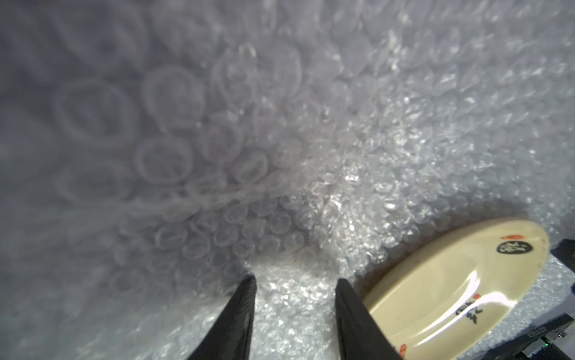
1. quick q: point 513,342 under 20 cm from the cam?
Nope.
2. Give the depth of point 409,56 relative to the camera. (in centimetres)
6.9 cm.
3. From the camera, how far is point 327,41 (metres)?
0.060 m.
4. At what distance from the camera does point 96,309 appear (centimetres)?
7.9 cm.
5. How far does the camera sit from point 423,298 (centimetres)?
14.1 cm.
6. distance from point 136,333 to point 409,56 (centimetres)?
15.2 cm.
